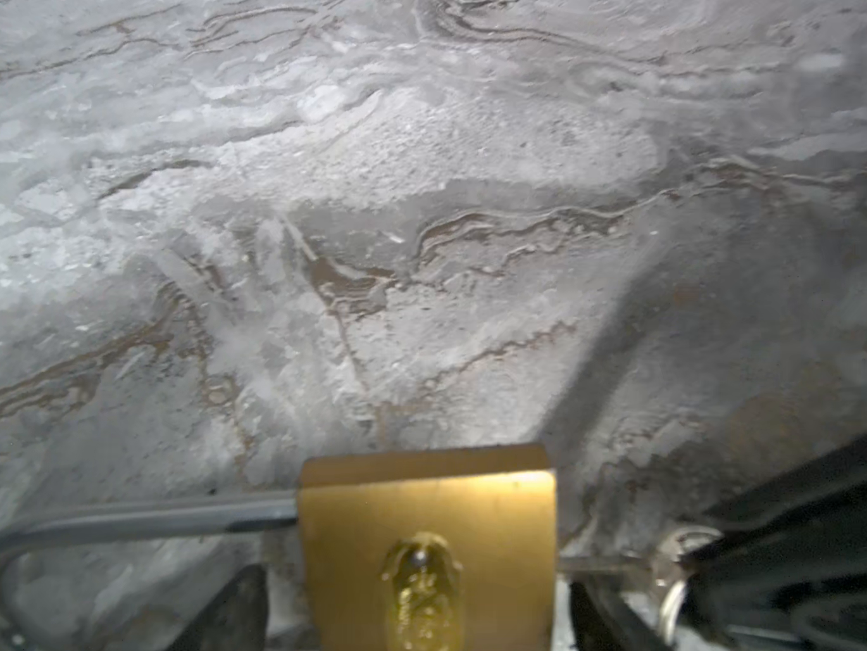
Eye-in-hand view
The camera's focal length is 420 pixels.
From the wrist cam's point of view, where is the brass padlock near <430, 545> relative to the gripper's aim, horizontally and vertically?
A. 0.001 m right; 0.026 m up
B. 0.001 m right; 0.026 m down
A
